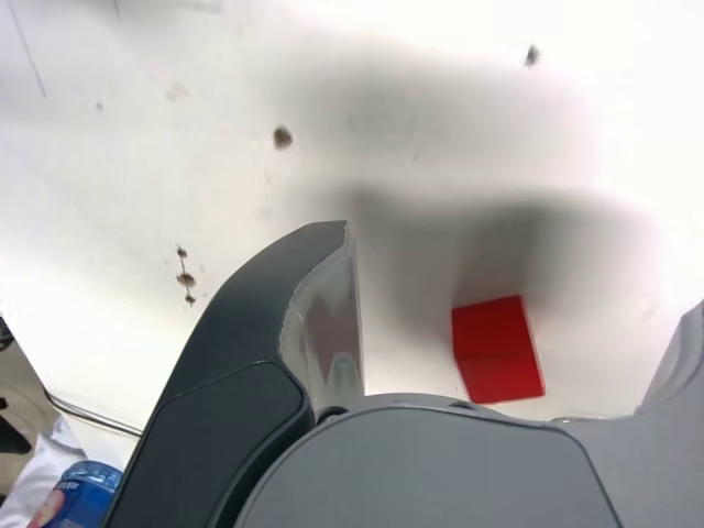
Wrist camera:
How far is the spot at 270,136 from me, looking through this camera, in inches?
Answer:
8.1 inches from the camera.
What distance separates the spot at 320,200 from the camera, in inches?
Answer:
Approximately 8.7 inches.
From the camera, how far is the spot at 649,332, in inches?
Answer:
I'd estimate 9.4 inches.
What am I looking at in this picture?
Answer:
A dark grey robotic gripper is held over a white surface with a red block on it.
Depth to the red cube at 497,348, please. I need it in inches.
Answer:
About 8.2 inches from the camera.
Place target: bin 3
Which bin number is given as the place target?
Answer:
The place target is bin 3.
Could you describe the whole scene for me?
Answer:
A grey gripper reaches in from the bottom of the view over a white surface marked with a few dark spots and scratches. A red block sits near the gripper, with soft shadows cast around it. At the lower left, beyond the edge of the surface, there is a dark cable and a blue object with a rounded top.
